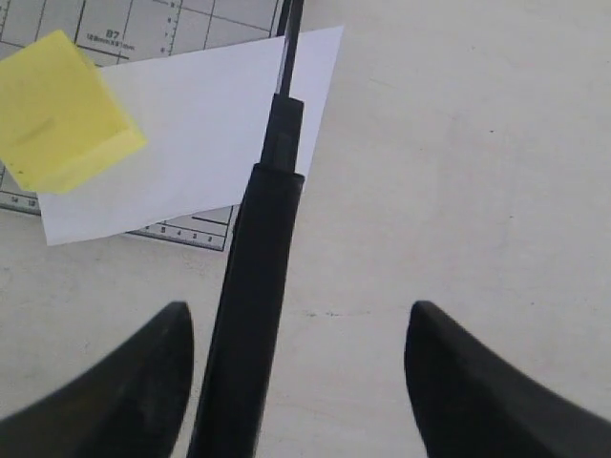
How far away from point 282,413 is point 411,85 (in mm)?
268

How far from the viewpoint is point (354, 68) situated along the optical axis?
0.360m

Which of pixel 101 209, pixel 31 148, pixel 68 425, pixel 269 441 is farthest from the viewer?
pixel 269 441

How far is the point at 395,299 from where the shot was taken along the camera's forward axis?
364 mm

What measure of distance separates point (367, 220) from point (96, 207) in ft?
0.623

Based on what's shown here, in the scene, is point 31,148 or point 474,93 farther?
point 474,93

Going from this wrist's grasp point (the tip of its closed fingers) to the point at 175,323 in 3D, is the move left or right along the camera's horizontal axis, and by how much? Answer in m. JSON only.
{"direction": "left", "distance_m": 0.027}

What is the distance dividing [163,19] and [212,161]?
97 mm

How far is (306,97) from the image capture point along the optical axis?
35.5 cm

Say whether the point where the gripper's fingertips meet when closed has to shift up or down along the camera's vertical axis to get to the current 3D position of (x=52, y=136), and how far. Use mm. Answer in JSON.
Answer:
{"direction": "up", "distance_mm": 68}

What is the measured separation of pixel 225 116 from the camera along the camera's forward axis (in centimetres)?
30.8

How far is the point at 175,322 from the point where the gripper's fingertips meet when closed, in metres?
0.034

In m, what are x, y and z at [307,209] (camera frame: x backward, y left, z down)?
(-0.355, -0.003, 0.000)

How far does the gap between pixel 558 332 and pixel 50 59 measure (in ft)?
1.316

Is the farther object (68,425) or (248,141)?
(248,141)

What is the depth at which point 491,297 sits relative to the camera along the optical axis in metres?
0.374

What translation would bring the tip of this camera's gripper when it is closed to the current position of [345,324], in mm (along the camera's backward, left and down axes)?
(-239, -32, 56)

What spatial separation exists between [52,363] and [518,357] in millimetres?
349

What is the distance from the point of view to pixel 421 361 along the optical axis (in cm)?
10.7

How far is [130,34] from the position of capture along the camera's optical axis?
30.4 centimetres

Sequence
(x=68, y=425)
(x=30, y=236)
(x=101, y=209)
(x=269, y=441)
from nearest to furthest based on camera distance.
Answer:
(x=68, y=425), (x=101, y=209), (x=30, y=236), (x=269, y=441)

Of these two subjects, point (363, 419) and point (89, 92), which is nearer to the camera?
point (89, 92)

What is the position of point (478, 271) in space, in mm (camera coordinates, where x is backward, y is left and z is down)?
(-373, -138, 49)

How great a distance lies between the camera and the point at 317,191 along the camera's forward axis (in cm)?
35.6

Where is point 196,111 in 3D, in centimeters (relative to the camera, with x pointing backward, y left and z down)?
(-30.6, 7.0, -6.4)

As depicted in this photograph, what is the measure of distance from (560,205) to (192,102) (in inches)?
11.68

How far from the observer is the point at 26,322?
329 millimetres
